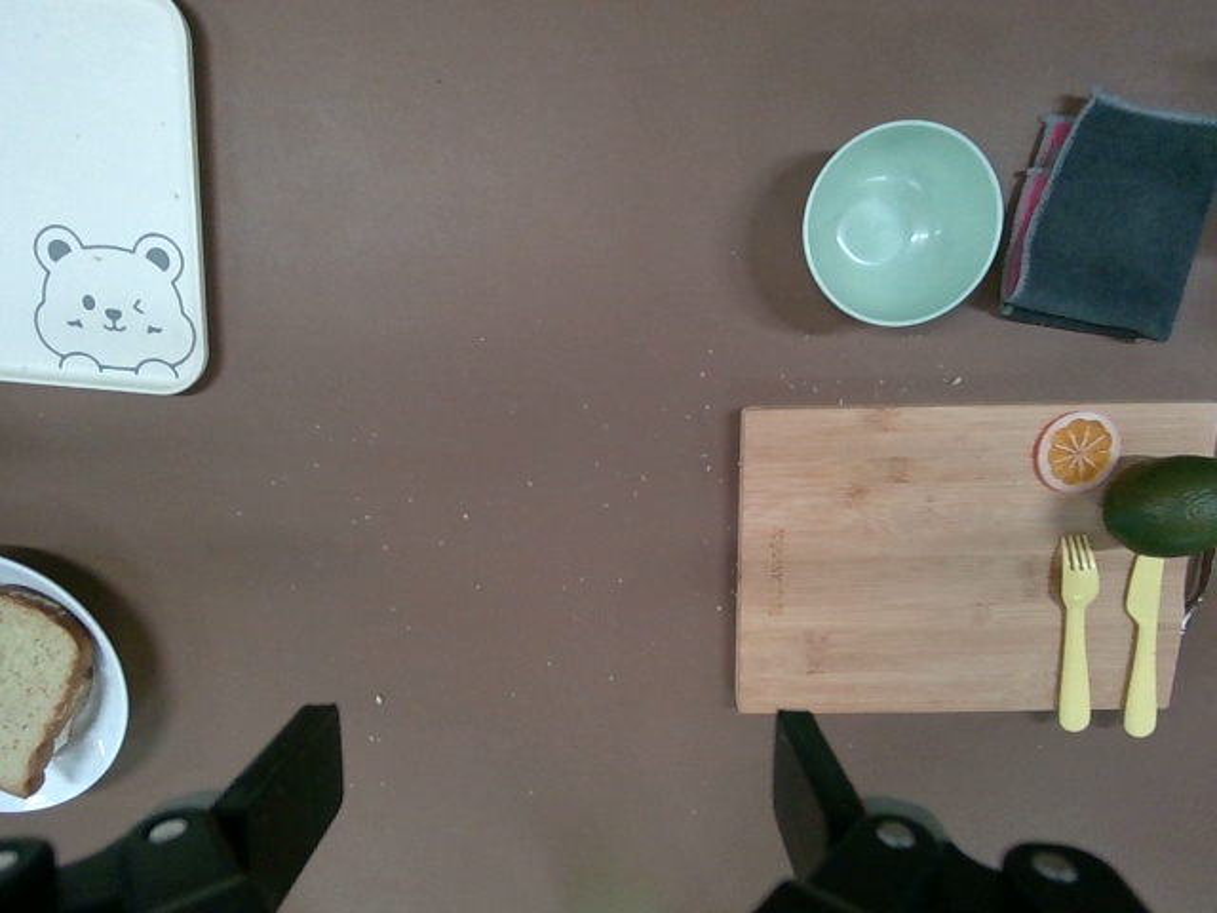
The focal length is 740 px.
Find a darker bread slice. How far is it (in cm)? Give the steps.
Location: (44, 638)
Edge pixels: (46, 596), (46, 765)
Apparent size = 765 - 596 = 169 px
True size: about 12.9 cm
Distance from the camera = focal length * true size / apparent size = 740 * 12.9 / 169 = 56.5 cm
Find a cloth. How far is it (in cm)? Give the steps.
Location: (1122, 175)
Edge pixels: (1086, 330), (1136, 105)
Apparent size = sqrt((1136 - 1086)^2 + (330 - 105)^2) = 230 px
True size: about 14.1 cm
Distance from the camera = focal length * true size / apparent size = 740 * 14.1 / 230 = 45.4 cm
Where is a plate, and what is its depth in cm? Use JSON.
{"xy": [78, 765], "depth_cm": 58.1}
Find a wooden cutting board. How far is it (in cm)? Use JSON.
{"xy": [902, 531], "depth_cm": 52.6}
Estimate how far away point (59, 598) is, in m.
0.55
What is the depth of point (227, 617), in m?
0.58
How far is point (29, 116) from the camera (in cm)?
49.3
